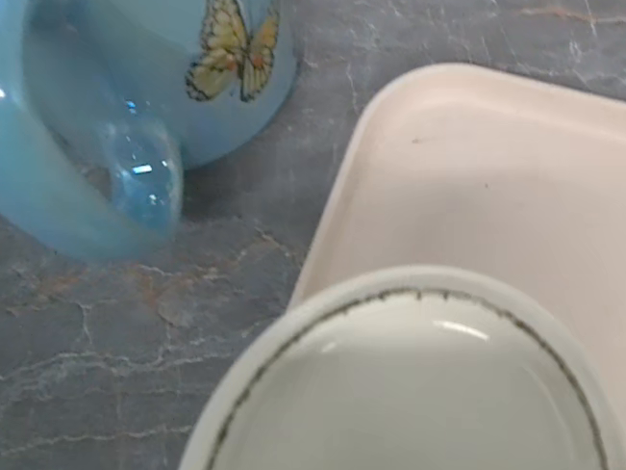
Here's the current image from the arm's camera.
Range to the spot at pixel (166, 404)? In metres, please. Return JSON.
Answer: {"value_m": 0.221}
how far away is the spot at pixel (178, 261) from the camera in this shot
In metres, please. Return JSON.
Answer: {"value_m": 0.237}
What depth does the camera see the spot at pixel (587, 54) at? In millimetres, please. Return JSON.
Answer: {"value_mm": 236}
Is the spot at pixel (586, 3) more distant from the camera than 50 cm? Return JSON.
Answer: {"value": false}
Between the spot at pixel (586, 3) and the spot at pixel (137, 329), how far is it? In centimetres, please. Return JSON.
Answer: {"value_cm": 19.8}
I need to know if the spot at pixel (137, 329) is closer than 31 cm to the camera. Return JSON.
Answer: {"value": true}
